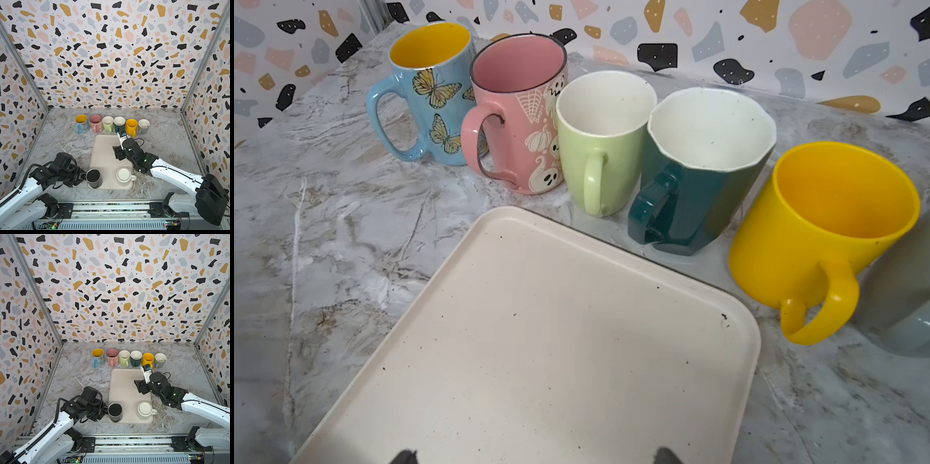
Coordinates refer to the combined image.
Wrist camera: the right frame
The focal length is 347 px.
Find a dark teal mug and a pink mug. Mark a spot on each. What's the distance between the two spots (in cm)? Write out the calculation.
Dark teal mug: at (701, 178), depth ≈ 23.1 cm
Pink mug: at (518, 124), depth ≈ 30.4 cm
Gap in the image plane ≈ 14.0 cm
Depth gap = 30.4 − 23.1 = 7.3 cm
Total distance = √(gap in the image plane² + depth gap²) = √(14.0² + 7.3²) = 15.8 cm
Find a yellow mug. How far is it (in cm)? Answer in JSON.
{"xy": [818, 232], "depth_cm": 20.9}
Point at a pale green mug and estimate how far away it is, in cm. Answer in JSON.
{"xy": [602, 140], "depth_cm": 26.7}
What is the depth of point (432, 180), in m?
0.417
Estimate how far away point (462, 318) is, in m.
0.314
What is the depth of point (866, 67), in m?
0.387
